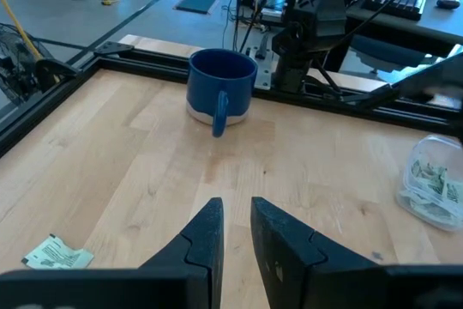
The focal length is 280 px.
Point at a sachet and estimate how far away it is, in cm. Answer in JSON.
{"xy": [58, 252], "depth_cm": 26.7}
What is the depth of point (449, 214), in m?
0.342
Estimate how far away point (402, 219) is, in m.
0.343
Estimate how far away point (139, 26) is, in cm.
307.9
